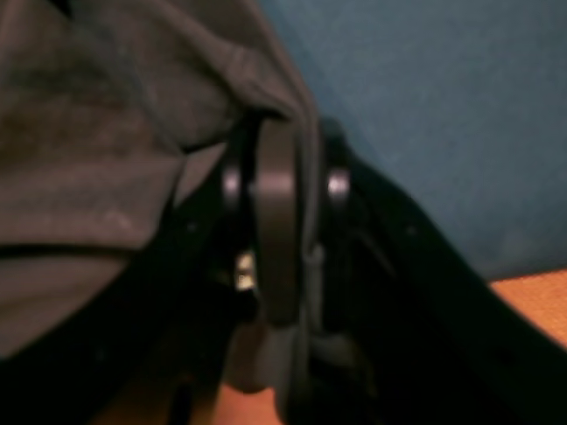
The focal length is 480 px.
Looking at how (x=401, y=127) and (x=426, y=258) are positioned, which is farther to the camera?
(x=401, y=127)

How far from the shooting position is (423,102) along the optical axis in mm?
117

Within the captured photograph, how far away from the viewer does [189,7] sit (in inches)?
4.61

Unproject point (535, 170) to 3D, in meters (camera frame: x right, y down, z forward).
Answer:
(0.060, -0.010, 0.111)

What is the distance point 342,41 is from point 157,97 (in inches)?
1.99

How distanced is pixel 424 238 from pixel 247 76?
0.057m

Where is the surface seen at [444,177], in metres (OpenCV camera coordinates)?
(0.041, -0.009, 0.120)

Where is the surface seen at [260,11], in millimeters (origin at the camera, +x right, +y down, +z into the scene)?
(-6, -49, 114)

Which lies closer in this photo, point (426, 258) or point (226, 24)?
point (426, 258)

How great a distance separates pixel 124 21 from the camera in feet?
0.400

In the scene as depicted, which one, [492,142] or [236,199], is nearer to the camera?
[236,199]

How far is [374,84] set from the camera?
0.395 feet

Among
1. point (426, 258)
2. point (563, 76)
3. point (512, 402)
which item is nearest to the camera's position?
point (512, 402)

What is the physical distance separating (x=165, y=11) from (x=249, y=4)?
21 mm

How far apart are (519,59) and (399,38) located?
0.028 m

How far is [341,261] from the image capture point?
0.092 metres

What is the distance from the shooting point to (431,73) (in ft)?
0.373

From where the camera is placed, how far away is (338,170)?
0.091m

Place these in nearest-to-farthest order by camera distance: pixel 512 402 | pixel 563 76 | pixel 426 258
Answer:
pixel 512 402 → pixel 426 258 → pixel 563 76

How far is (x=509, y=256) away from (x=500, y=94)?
0.041m

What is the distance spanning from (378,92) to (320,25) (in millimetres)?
23

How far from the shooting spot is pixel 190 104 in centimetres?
12.2

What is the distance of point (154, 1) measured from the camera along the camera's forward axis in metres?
0.116
